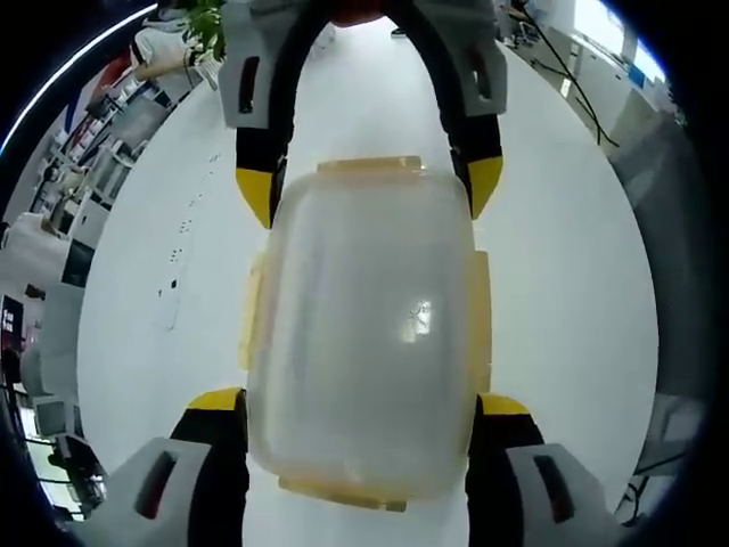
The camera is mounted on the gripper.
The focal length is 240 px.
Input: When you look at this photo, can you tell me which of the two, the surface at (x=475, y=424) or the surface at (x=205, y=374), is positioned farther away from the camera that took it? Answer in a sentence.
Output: It's the surface at (x=205, y=374).
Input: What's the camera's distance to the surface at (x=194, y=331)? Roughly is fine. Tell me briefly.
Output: Estimated at 21 centimeters.
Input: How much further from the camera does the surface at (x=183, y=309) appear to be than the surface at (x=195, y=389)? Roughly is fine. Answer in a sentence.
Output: The gap is 3 centimeters.
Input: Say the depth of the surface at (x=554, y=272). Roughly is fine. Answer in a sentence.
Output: That's 16 centimeters.
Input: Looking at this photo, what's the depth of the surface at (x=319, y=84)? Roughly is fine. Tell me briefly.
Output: Somewhere near 31 centimeters.
